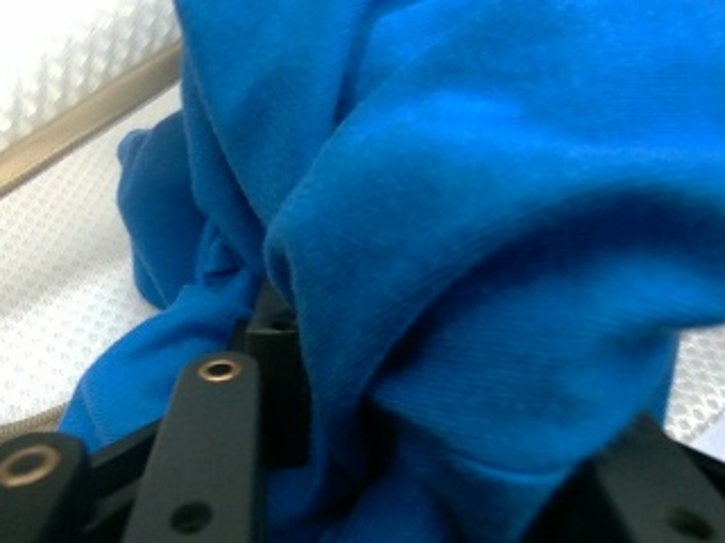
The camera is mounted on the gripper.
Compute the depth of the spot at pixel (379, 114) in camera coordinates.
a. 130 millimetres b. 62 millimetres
b
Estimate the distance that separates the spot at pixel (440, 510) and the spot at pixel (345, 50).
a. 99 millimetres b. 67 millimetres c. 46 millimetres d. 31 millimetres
b
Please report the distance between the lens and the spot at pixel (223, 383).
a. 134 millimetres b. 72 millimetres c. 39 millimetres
b
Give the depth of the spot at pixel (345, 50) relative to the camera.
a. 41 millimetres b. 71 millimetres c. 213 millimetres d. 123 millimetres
b
